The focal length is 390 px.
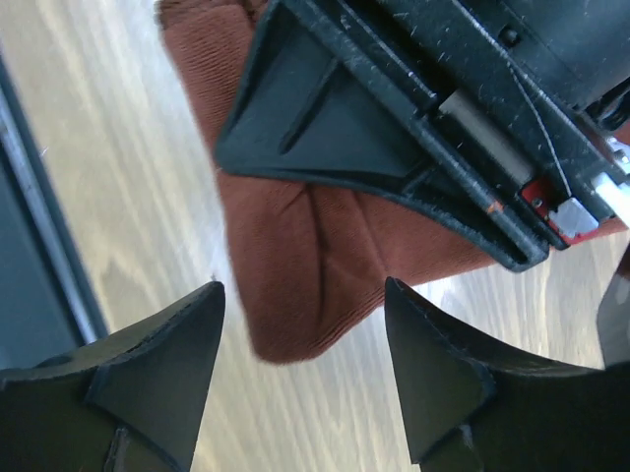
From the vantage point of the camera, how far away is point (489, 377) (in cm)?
6.0

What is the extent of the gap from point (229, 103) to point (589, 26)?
11.4cm

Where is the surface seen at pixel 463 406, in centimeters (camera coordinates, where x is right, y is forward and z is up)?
(2.6, 6.9, -3.0)

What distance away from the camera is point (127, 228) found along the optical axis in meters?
0.198

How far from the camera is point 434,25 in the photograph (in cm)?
8.2

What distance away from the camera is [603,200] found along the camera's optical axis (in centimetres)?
8.5

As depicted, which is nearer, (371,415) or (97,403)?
(97,403)

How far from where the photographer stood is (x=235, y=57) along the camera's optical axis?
14.3 cm

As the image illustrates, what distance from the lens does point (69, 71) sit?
7.02 inches

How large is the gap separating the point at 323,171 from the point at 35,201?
0.157 m

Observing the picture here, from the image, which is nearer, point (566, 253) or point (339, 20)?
point (339, 20)

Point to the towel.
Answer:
(295, 256)

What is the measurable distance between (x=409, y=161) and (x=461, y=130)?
0.023 metres

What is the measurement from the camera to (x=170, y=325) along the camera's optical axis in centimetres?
9.8

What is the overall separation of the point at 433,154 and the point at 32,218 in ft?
0.659

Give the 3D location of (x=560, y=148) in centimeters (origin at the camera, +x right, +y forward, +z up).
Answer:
(5.3, 8.3, 1.9)

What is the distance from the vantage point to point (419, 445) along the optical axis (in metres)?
0.100

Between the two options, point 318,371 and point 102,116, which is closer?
point 102,116
